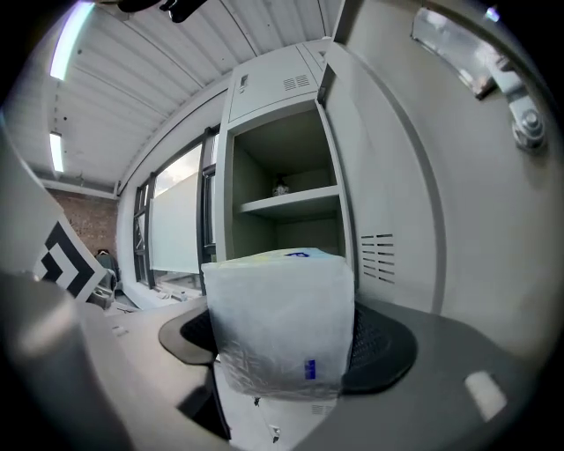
Input: How far is the spot at pixel (174, 122) from me, looking through this camera (cm)? Leave out the unit.
Output: 115.2
Input: How far is the spot at pixel (364, 212) from me, looking through this camera (cm)? Leave out the unit.
Output: 16.8
Input: How far is the spot at pixel (256, 140) from me, looking through this camera (cm)? Leave out the unit.
Output: 36.0
Input: How far is the spot at pixel (266, 277) from me, looking through this camera (cm)? Leave out the unit.
Output: 6.4
Input: How far is the spot at pixel (389, 137) from me, looking through this camera (cm)? Leave out the unit.
Output: 9.3
Input: How far is the spot at pixel (373, 204) from me, looking through this camera (cm)? Leave out the unit.
Output: 14.6
Input: If you stretched a string from the spot at pixel (266, 277) straight to the spot at pixel (256, 140), how long would it be (cm)? Leave out the unit.
Output: 41.9
Input: Need depth of the spot at pixel (235, 281) from the camera. Use cm. Leave out the unit.
Output: 6.6
